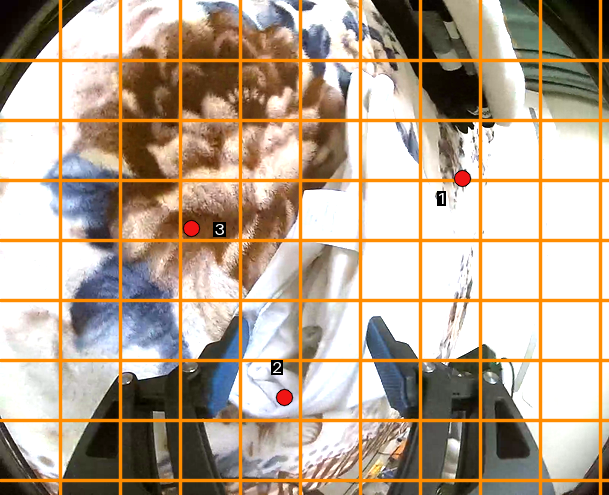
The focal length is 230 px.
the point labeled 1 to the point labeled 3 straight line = 492 millimetres
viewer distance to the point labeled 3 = 88 millimetres
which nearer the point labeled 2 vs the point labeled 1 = the point labeled 2
